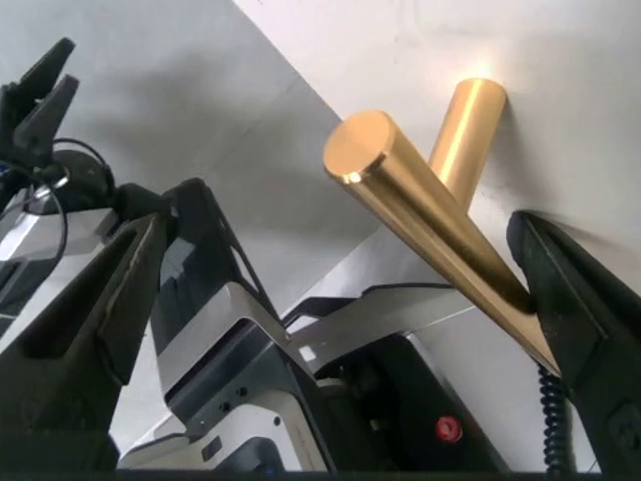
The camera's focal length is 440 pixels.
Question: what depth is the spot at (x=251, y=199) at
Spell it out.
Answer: Eighty-one centimetres.

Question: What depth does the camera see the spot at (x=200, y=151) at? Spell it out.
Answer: Seventy-one centimetres.

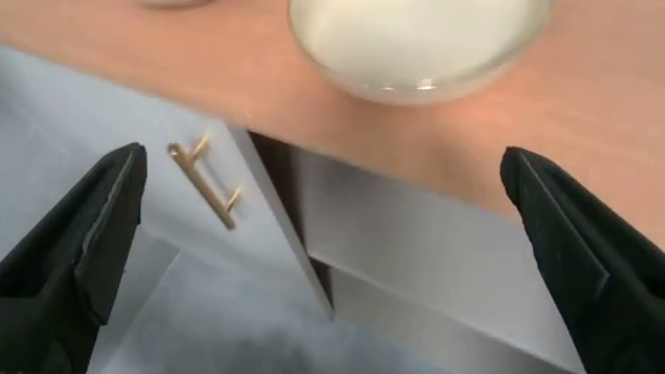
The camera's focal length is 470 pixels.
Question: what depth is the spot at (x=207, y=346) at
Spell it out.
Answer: Ninety-eight centimetres.

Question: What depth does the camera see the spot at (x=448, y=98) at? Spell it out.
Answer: Twenty-three centimetres.

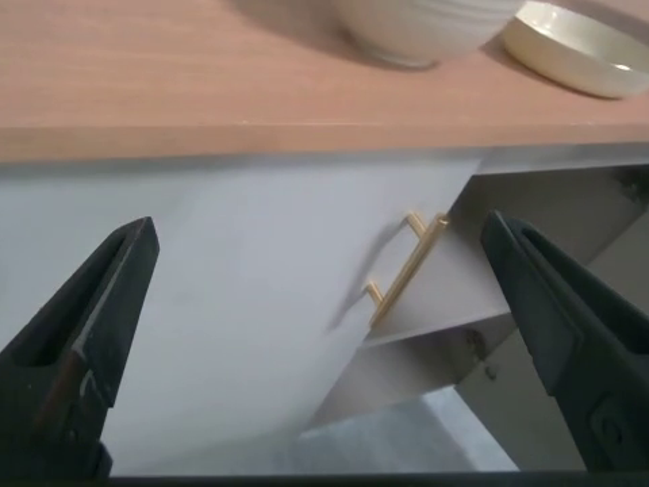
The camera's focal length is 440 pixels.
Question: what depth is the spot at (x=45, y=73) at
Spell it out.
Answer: Nineteen centimetres.

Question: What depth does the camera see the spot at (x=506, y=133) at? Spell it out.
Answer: Twenty-nine centimetres.

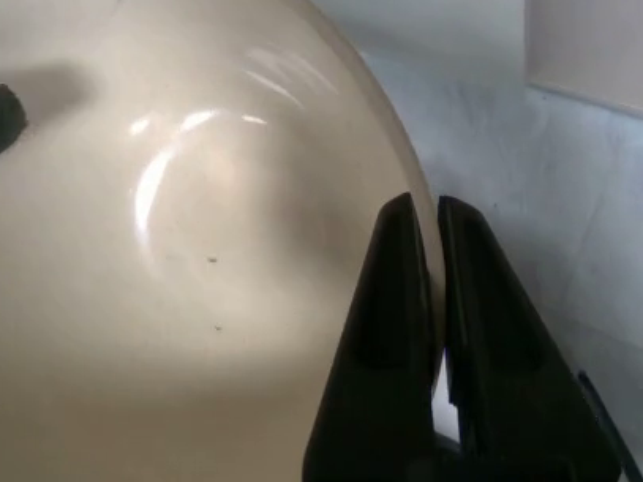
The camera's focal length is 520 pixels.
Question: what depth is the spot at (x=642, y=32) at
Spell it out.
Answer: Fifty centimetres.

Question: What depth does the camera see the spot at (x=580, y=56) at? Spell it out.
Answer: Fifty-three centimetres.

